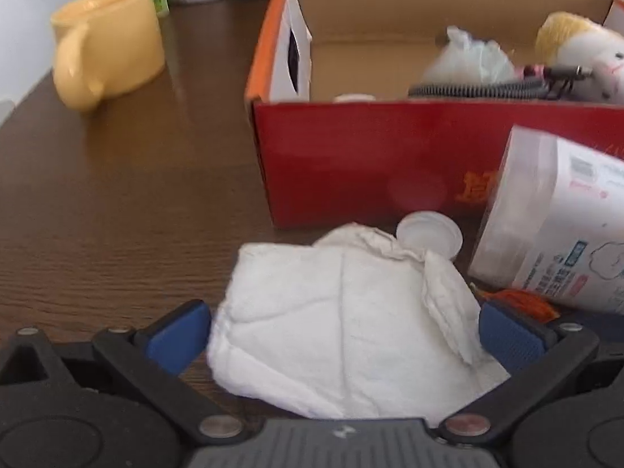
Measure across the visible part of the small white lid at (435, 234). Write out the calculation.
True span ≈ 3.0 cm
Edge pixels: (398, 223), (462, 242)
Span in the image = √((462 - 398)² + (242 - 223)²) = 67 px
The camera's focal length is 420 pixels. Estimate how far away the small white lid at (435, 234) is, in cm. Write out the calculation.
Depth = focal length × true span / span in the image = 420 × 3.0 / 67 = 18.8 cm
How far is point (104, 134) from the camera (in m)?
0.27
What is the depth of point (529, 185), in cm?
13.1
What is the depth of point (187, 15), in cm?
45.2
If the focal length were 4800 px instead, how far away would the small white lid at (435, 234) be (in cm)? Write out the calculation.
Depth = focal length × true span / span in the image = 4800 × 3.0 / 67 = 214.9 cm
